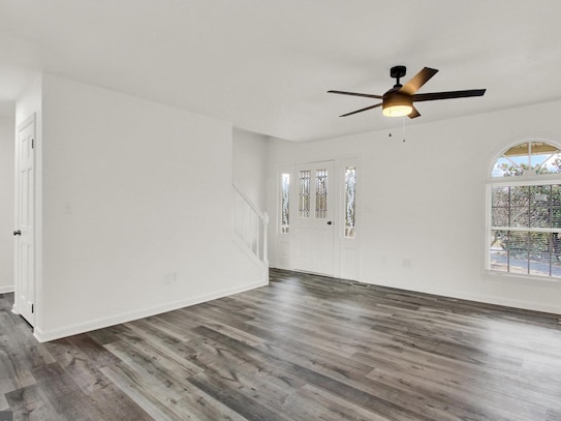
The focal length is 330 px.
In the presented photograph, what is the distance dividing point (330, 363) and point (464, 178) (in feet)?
11.7

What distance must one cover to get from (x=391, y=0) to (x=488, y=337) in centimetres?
324

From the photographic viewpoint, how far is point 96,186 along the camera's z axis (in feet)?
11.4

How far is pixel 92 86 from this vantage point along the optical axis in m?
3.45

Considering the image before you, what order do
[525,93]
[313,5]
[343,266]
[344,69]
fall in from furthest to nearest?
[343,266]
[525,93]
[344,69]
[313,5]

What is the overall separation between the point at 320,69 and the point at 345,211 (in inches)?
132

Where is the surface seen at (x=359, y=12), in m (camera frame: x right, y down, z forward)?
(0.53, -1.34, 2.25)

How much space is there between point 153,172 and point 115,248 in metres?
1.02

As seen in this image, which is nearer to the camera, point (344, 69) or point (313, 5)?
point (313, 5)

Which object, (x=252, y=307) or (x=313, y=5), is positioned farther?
(x=252, y=307)

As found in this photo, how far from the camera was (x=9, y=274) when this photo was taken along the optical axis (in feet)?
15.7

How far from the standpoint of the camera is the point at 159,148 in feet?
13.3

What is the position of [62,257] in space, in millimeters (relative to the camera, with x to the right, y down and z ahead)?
(-2199, 469, 3216)

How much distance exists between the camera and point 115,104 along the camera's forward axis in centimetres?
364

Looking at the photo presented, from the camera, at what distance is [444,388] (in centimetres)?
240

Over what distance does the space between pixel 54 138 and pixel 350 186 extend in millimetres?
4563

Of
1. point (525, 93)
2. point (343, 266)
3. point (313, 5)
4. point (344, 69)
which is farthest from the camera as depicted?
point (343, 266)

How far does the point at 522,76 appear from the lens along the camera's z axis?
3338mm

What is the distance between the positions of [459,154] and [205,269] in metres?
4.07

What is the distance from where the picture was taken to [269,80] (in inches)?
133

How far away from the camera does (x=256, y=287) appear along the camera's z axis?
5317 mm

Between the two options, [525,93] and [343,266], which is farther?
[343,266]

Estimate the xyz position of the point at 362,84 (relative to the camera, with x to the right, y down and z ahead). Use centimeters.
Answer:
(86, -134, 351)
